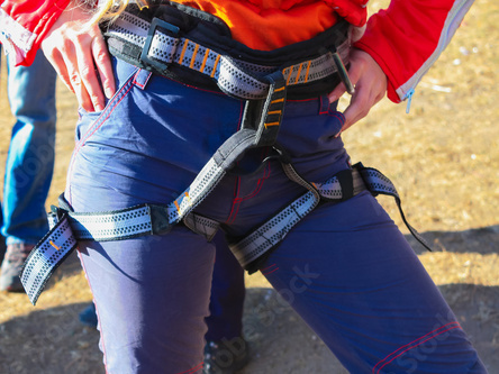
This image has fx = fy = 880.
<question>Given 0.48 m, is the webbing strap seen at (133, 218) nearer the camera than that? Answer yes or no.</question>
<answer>no</answer>
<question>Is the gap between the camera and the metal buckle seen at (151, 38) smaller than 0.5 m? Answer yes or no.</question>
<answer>no</answer>
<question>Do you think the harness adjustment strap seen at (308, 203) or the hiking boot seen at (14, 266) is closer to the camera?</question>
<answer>The harness adjustment strap is nearer.</answer>
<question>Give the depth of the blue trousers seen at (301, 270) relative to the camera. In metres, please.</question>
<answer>1.23 m or so.</answer>
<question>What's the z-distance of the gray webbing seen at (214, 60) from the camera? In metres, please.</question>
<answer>Maybe 1.14 m.</answer>
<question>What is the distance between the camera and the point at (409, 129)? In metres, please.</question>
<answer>That's 2.68 m.</answer>
